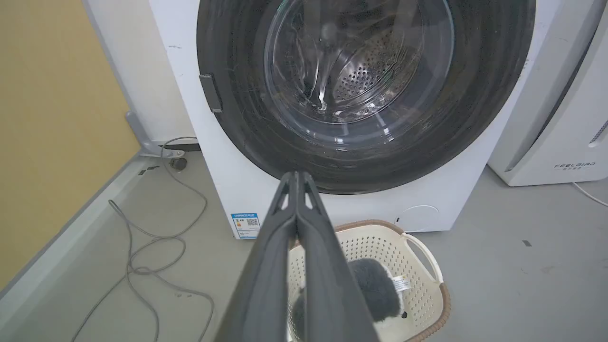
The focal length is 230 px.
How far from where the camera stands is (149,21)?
774 millimetres

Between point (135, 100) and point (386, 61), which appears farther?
point (135, 100)

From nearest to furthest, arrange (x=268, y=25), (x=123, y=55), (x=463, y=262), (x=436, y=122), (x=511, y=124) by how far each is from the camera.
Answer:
(x=268, y=25)
(x=436, y=122)
(x=463, y=262)
(x=511, y=124)
(x=123, y=55)

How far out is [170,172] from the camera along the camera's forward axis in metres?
1.008

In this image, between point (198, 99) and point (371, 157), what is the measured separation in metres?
0.338

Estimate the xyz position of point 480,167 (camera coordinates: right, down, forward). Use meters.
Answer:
(0.397, 0.003, 0.496)

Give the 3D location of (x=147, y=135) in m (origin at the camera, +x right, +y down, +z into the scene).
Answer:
(-0.717, -0.143, 1.066)

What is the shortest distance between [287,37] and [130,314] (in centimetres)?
72.8

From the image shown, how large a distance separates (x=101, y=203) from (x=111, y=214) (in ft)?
0.198

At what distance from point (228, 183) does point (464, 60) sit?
1.645ft

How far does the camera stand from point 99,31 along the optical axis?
78.8 centimetres

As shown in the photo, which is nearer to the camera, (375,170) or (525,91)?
(375,170)

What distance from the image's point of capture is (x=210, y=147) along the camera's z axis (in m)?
0.470

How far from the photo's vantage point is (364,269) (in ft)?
1.514

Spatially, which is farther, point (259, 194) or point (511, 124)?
point (511, 124)

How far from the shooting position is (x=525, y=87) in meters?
0.664

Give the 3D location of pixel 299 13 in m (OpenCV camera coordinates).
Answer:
(-0.002, -0.239, 0.354)

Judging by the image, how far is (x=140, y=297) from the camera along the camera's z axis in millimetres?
587

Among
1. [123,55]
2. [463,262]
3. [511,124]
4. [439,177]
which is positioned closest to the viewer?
[439,177]

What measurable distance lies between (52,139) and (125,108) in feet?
1.019

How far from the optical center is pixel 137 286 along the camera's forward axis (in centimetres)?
61.2

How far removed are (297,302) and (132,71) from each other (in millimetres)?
1013

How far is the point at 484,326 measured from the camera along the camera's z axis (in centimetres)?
47.4
